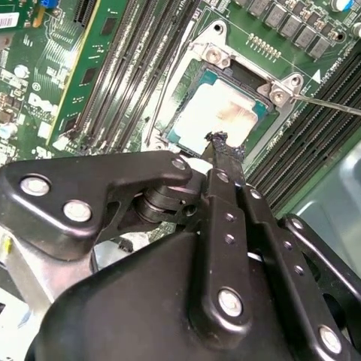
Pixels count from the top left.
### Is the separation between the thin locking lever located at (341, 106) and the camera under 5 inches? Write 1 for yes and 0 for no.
0

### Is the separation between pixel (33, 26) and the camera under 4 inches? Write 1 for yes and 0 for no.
0

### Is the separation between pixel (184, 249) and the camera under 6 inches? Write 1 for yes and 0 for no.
1

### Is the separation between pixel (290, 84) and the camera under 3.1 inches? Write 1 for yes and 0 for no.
0

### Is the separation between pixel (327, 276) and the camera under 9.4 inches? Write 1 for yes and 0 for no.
1

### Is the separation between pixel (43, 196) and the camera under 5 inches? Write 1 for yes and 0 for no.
1

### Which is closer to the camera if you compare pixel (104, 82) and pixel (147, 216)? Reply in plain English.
Closer: pixel (147, 216)

